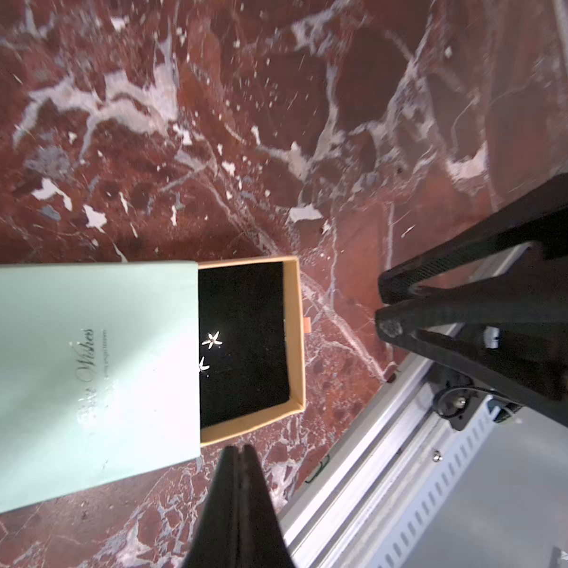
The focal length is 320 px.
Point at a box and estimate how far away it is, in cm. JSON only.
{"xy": [93, 385], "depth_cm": 13.6}
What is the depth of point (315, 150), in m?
0.222
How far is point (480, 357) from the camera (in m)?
0.127
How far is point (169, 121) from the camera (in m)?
0.178
